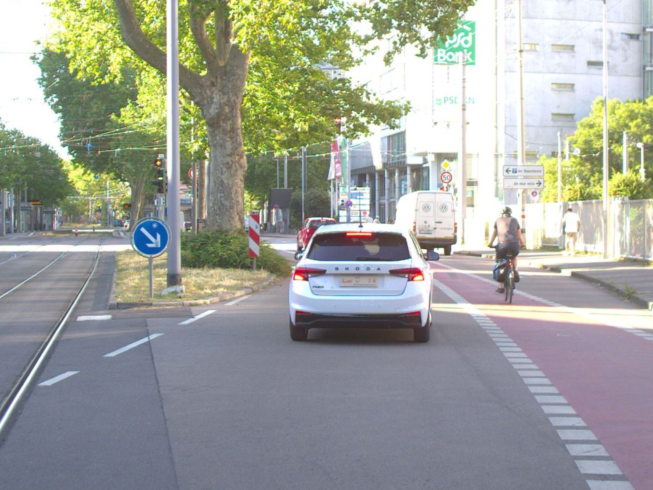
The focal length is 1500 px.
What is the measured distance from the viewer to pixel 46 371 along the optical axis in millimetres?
15259

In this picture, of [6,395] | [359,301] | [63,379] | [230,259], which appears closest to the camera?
[6,395]

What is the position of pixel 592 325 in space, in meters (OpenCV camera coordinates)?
(3.88, 1.16, 22.01)

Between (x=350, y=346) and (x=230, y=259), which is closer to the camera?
(x=350, y=346)

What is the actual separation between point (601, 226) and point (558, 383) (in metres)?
43.6

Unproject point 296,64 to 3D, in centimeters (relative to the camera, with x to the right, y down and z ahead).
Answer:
(-94, -563, 4720)

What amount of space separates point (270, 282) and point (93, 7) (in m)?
27.3

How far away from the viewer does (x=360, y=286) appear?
17.5m

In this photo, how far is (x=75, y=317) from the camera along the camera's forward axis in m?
23.3

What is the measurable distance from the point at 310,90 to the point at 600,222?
16.7m

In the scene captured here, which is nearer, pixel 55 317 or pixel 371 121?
pixel 55 317

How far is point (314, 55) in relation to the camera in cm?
5006

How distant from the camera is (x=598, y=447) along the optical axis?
10247 mm

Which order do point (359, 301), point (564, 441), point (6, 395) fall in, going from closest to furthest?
point (564, 441)
point (6, 395)
point (359, 301)

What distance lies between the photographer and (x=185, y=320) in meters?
21.7

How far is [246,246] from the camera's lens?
120 feet

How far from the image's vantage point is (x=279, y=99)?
4375 cm

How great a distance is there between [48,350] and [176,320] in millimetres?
4532

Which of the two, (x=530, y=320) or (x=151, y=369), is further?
(x=530, y=320)

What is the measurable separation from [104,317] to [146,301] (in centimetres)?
185

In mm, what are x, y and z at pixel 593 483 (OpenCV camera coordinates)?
(1556, 1376, 8774)

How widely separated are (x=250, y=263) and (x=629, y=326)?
50.7 feet

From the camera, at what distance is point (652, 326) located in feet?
73.5
